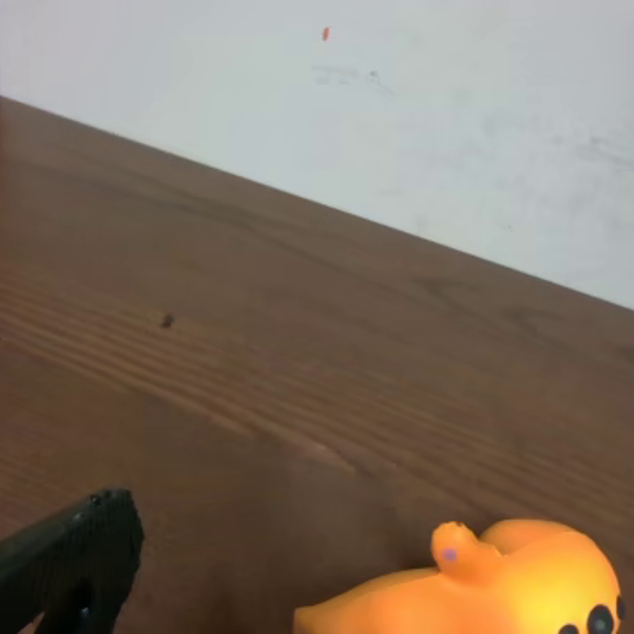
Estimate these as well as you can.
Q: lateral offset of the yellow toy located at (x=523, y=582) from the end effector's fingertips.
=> Laterally, the yellow toy located at (x=523, y=582) lies away from the gripper tips by 4.6 centimeters right.
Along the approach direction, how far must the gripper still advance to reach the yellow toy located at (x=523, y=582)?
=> Looking down the gripper's axis, the fingertips are behind the yellow toy located at (x=523, y=582) by 7.6 centimeters.
